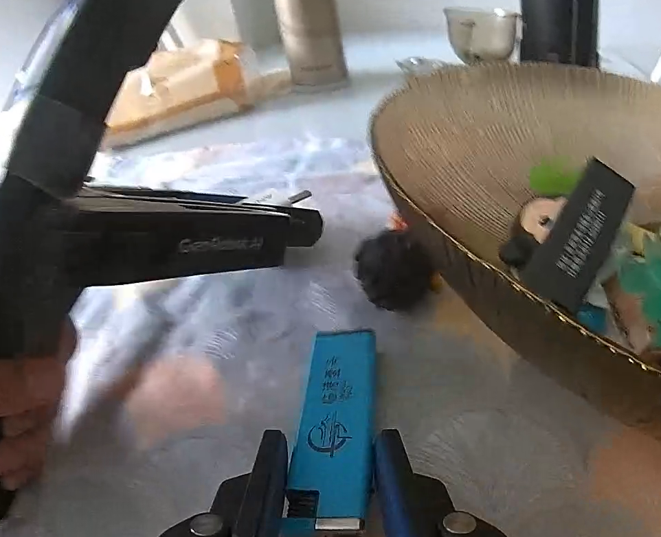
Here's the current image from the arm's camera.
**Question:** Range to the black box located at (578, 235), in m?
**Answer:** Approximately 0.132 m.

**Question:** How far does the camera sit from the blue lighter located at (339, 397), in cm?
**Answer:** It's about 12.9 cm away.

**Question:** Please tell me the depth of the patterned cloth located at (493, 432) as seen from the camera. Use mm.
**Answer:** 127 mm from the camera.

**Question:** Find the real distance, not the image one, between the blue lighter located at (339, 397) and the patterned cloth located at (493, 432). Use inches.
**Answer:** I get 2.1 in.

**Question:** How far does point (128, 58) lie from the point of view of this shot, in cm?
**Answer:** It's 10.3 cm away.

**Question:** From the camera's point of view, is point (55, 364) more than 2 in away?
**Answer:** yep

